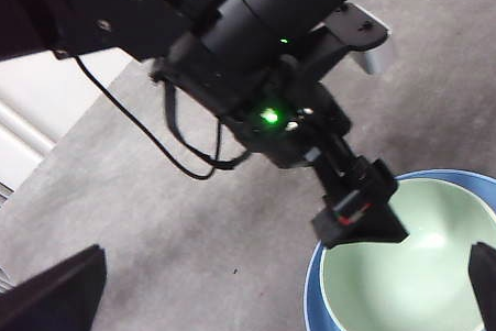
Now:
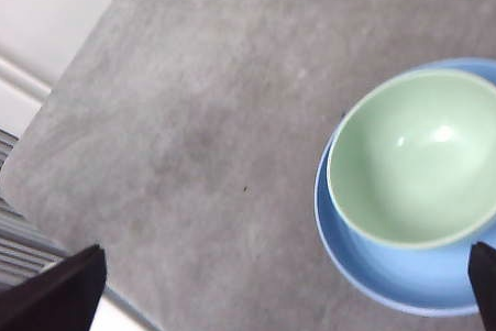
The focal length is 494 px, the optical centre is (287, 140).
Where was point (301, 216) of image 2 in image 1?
[289, 306]
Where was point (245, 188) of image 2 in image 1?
[236, 271]
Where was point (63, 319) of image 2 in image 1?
on the gripper
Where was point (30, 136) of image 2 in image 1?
[25, 191]
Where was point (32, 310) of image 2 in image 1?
on the gripper
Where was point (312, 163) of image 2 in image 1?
[305, 252]
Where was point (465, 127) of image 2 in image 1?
[455, 235]
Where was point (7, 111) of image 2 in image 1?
[3, 159]
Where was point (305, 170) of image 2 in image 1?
[296, 260]
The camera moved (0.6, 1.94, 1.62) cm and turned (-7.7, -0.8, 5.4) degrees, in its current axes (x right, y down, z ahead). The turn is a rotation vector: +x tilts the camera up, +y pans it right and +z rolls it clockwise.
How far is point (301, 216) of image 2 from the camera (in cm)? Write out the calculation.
In image 1: (289, 306)
Lens distortion: small
With the camera's turn undone = (289, 306) rotated by (7.7, 0.8, -5.4) degrees = (308, 234)
Disparity in y = 234 − 216 = 18 px
Pixels from centre = 234 − 140 = 94 px
Depth = (focal length × move down − pixels from centre × move ahead) ÷ disparity = (494 × 1.94 − 94 × 1.62) ÷ 18 = (958.36 − 152.28) ÷ 18 = 806.08 ÷ 18 = 44.8 cm
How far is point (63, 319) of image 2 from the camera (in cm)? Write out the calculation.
In image 1: it moves with the camera, so can't triangulate
Depth ≈ 10.4 cm
